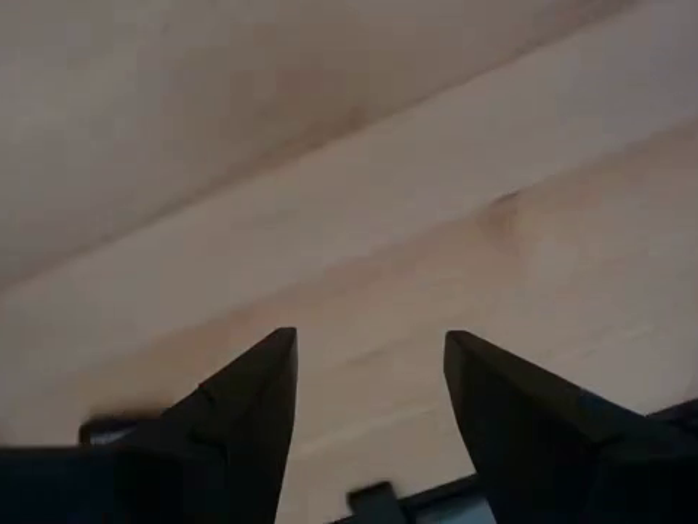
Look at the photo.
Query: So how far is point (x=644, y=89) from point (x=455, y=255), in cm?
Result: My estimate is 8.8 cm.
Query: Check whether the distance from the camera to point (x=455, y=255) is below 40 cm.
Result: yep
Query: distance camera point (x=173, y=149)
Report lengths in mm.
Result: It's about 163 mm away.
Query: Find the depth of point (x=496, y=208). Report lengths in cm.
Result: It's roughly 18.7 cm from the lens.
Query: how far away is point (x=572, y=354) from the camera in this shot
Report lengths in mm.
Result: Approximately 227 mm.
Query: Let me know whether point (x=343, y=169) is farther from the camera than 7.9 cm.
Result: yep
